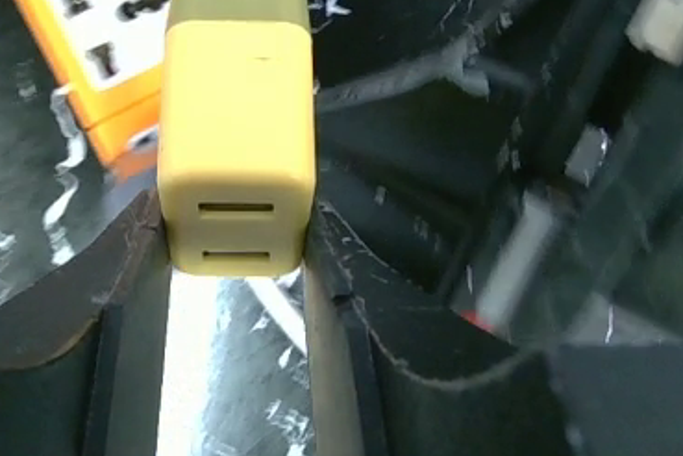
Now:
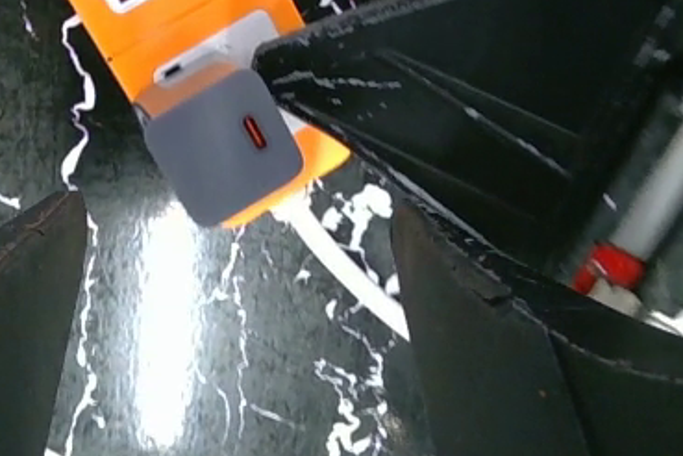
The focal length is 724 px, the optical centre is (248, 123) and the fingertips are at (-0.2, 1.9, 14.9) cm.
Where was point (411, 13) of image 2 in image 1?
[332, 114]
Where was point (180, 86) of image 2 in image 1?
[148, 154]
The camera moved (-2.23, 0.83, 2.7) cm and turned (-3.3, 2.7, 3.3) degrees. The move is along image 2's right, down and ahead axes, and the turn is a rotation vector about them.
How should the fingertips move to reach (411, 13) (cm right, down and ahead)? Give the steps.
In image 1: (332, 114)
Lens distortion: small
With the camera's turn undone = (332, 114) rotated by (3.3, -2.7, -3.3) degrees = (296, 69)
Shift in x = 296 − 411 = -115 px
Pixels from centre = 296 − 248 = 48 px
Depth = (focal length × move right − pixels from centre × move ahead) ÷ shift = (724 × (-2.23) − 48 × 2.7) ÷ (-115) = (-1614.52 − 129.6) ÷ (-115) = -1744.12 ÷ (-115) = 15.2 cm
Right of the camera = (x − centre x) × depth ÷ focal length = (411 − 248) × 15.2 ÷ 724 = 3.4 cm
Down from the camera = (y − centre y) × depth ÷ focal length = (13 − 123) × 15.2 ÷ 724 = -2.3 cm
From the fingertips = (right, down, depth) − fingertips = (3.4, -2.3, 15.2) − (-0.2, 1.9, 14.9) = (3.6, -4.2, 0.3) cm
Would the fingertips close on that exact spot? no
